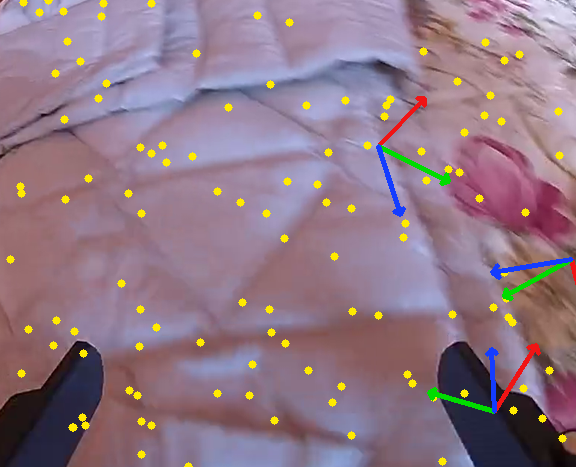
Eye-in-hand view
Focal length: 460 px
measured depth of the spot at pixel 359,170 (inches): 7
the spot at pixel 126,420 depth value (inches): 6
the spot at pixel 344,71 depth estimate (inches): 9
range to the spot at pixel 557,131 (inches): 9
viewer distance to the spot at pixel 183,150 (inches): 8
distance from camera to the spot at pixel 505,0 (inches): 12
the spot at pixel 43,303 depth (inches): 7
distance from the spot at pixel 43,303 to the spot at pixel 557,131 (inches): 11
